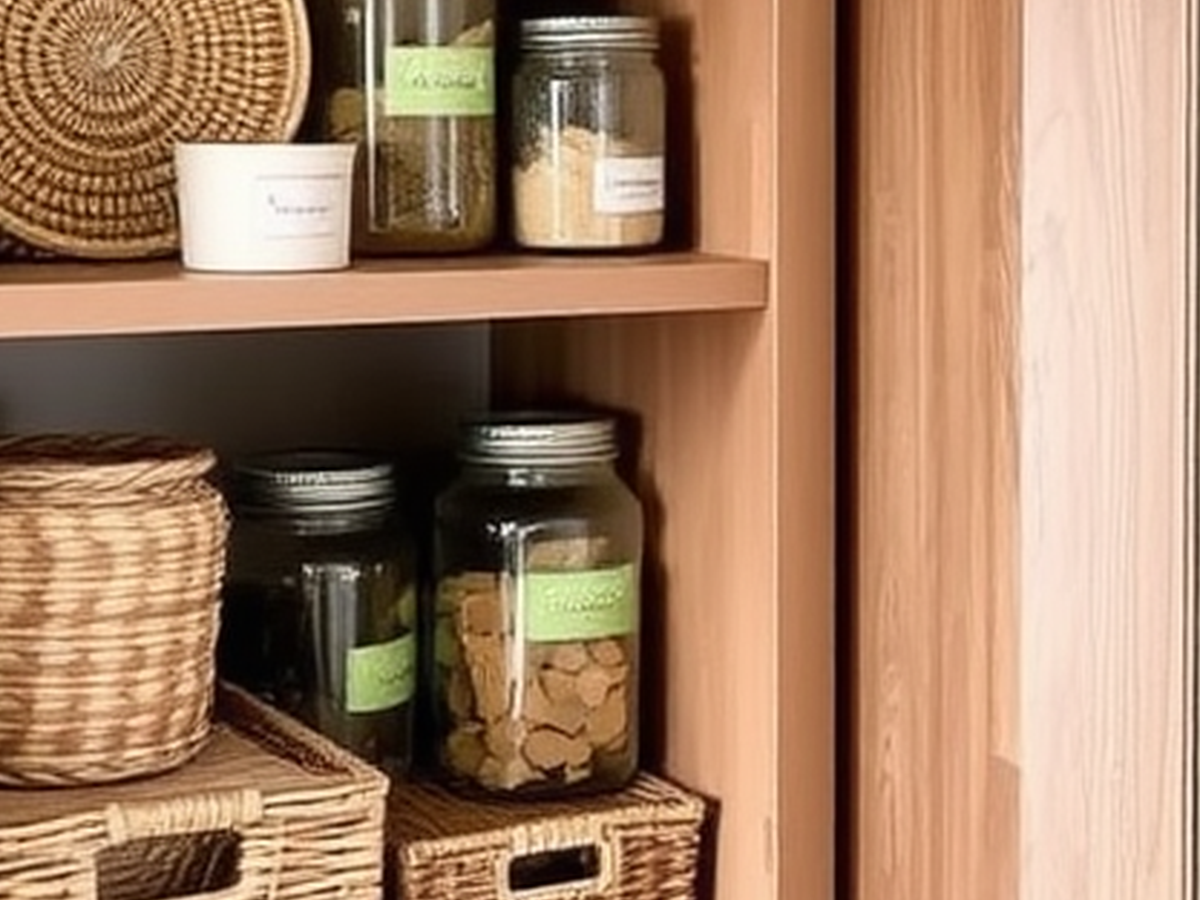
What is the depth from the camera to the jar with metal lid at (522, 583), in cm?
177.4
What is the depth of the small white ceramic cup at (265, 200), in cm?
155.0
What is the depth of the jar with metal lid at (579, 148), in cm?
169.0
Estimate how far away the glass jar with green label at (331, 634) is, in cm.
179.3
